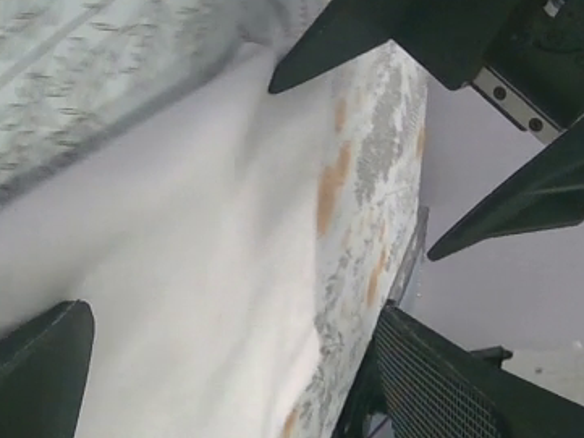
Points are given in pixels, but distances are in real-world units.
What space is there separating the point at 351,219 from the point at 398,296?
319 mm

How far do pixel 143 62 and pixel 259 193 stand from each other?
3.80 inches

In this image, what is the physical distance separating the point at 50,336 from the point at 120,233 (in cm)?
7.1

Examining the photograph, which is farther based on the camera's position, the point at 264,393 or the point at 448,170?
the point at 448,170

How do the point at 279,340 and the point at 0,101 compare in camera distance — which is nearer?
the point at 0,101

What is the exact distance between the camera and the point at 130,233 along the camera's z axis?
188mm

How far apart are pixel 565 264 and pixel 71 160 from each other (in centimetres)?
79.4

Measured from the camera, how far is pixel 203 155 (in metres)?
0.22

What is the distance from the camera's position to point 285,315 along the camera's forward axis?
0.34 meters

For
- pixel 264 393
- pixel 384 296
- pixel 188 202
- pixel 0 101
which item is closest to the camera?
pixel 0 101

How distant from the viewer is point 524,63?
0.899 ft

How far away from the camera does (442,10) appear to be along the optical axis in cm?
27.1

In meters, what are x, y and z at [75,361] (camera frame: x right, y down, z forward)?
(-0.047, 0.031, 0.132)

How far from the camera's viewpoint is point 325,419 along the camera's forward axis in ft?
1.67

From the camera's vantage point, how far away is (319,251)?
41.7 cm

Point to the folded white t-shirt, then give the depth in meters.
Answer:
[133, 333], 0.195 meters

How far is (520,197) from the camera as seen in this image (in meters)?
0.21

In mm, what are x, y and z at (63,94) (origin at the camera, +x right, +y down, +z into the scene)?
(-60, -33, 162)
